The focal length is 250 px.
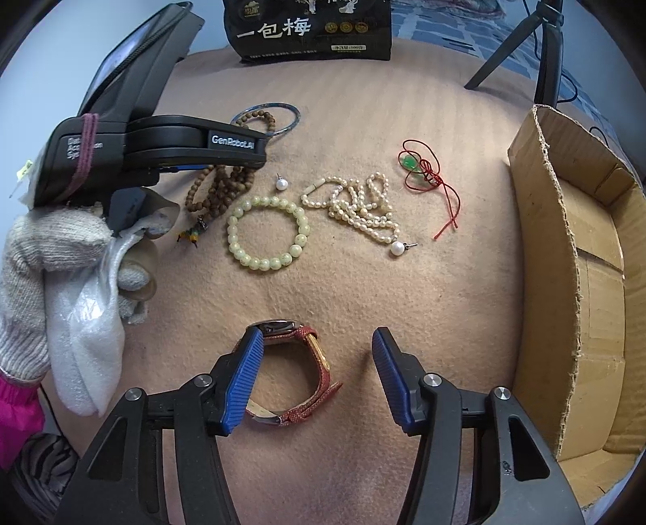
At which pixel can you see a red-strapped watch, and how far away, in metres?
(311, 364), 0.132 metres

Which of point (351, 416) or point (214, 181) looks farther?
point (214, 181)

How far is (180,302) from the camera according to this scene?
161 millimetres

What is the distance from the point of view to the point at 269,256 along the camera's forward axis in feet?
0.527

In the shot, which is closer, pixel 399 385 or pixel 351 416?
pixel 399 385

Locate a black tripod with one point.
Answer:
(545, 52)

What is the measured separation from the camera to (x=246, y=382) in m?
0.088

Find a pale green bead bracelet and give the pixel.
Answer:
(300,219)

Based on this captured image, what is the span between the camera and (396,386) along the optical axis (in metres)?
0.077

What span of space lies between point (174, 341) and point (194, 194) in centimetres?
12.6

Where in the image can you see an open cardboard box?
(565, 259)

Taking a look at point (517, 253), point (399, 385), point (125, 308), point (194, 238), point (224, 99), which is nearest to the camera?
point (399, 385)

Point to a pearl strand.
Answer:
[363,206]

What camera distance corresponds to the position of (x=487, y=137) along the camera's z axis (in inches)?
6.70

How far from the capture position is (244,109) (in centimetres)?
23.4

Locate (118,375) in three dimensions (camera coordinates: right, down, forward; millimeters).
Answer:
(-116, 63, 99)

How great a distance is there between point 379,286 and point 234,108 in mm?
261

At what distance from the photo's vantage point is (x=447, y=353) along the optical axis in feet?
0.394

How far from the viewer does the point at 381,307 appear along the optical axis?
0.449ft

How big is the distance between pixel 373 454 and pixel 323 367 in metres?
0.062

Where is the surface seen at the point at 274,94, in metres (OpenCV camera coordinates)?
(-0.051, -0.203, 0.235)

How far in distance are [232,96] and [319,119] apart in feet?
0.486
